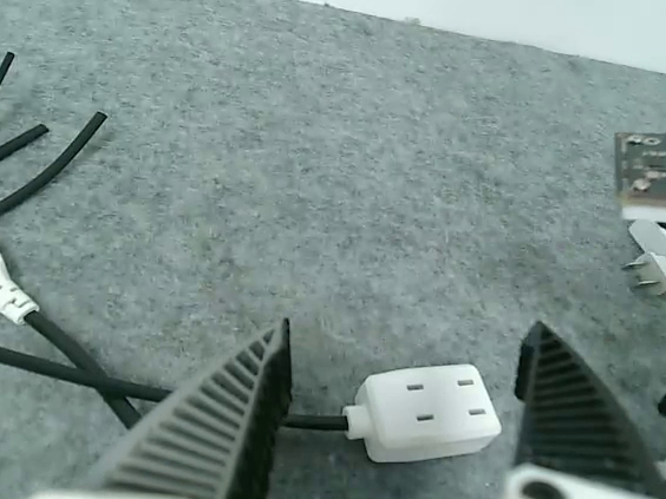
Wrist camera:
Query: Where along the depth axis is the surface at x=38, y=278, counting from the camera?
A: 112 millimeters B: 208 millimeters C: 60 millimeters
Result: B
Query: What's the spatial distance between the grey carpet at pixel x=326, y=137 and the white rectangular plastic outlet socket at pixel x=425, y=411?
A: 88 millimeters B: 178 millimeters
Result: B
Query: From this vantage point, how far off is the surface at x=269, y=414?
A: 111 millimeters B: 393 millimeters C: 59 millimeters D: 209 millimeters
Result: A
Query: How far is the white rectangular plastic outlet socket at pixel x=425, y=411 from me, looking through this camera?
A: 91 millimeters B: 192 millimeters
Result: B
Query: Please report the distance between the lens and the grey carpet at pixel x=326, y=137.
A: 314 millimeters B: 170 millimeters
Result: A
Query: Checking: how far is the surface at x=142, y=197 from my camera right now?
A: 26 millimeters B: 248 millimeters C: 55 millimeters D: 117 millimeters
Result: B
